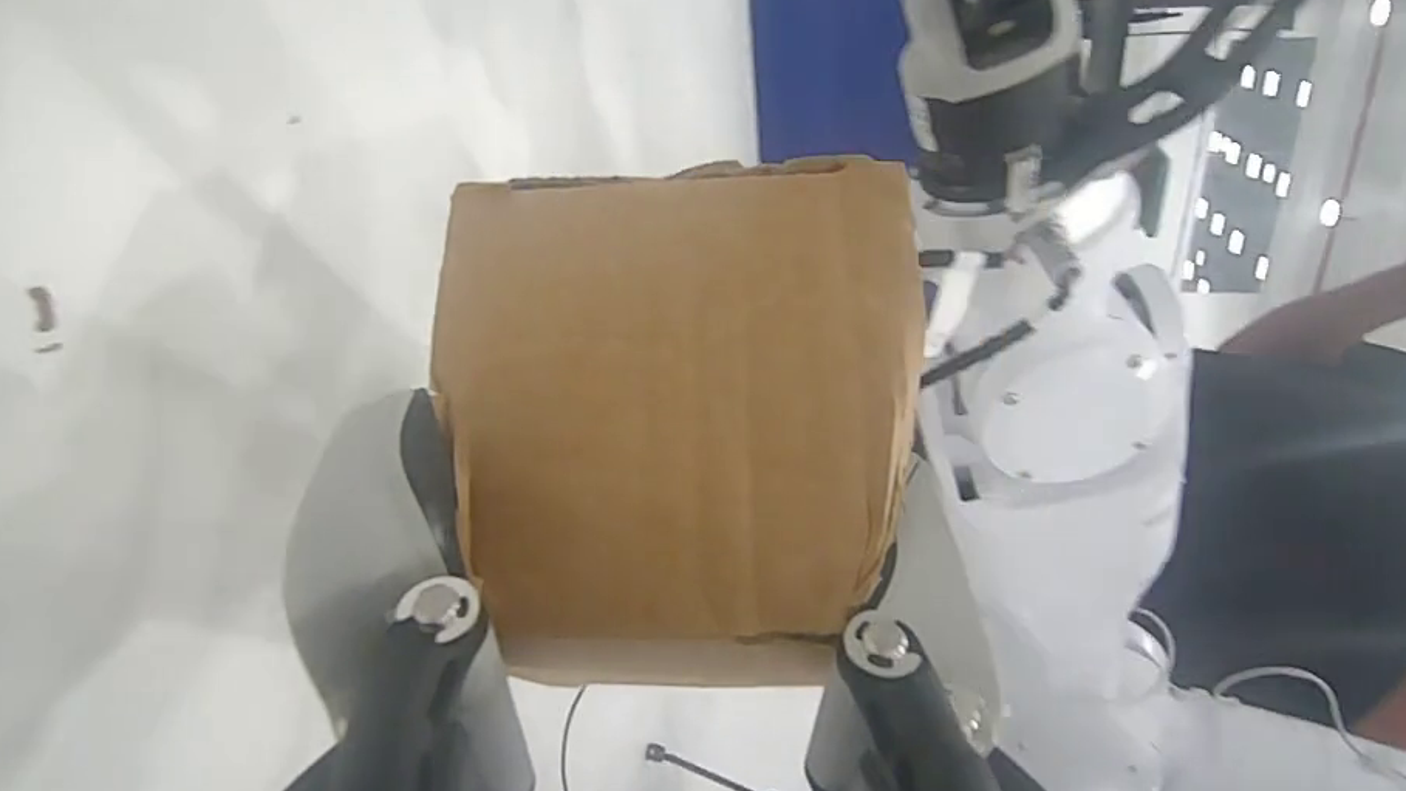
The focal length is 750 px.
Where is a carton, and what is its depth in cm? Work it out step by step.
Position in the image: (672, 428)
Opposite edges: (438, 412), (915, 409)
Size in the image = sqrt((915 - 438)**2 + (412 - 409)**2) = 477 px
Actual size ~ 7.4 cm
Depth = focal length * actual size / size in the image = 750 * 7.4 / 477 = 11.6 cm
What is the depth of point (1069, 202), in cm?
23.8
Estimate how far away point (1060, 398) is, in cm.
28.4
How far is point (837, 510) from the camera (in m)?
0.110
